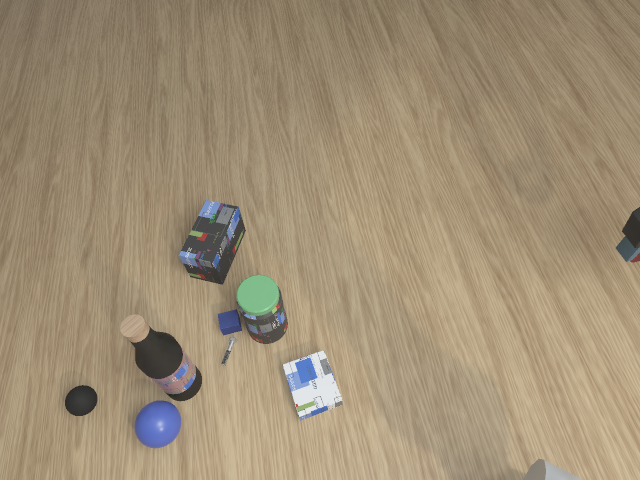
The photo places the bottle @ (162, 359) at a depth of 65.9 centimeters.
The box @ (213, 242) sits 85.0 centimeters from the camera.
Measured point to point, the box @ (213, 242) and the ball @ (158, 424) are 30.0 centimeters apart.
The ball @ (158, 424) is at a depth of 70.3 centimeters.
